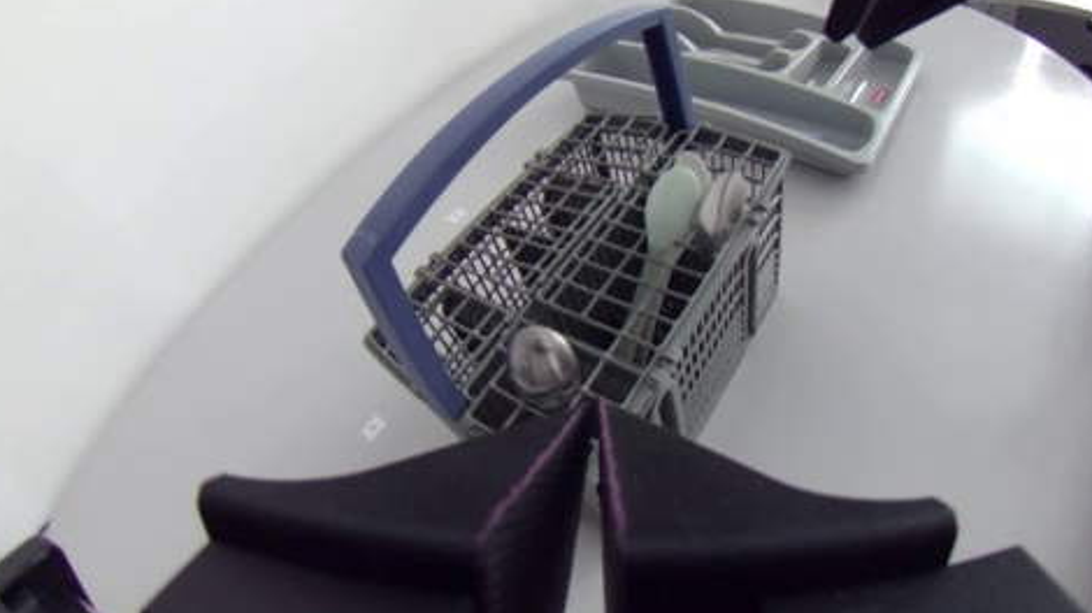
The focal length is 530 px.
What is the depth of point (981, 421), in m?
0.269
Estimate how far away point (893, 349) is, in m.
0.320
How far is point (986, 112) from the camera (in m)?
0.475
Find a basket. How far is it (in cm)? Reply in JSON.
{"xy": [540, 261], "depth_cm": 26.1}
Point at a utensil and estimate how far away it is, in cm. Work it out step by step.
Position in the image: (540, 354)
Endpoints: (512, 381), (572, 351)
Span in the image = sqrt((572 - 512)**2 + (381 - 351)**2) = 67 px
Physical span ~ 2.8 cm
Distance from the camera = focal length * physical span / span in the image = 530 * 2.8 / 67 = 22.1 cm
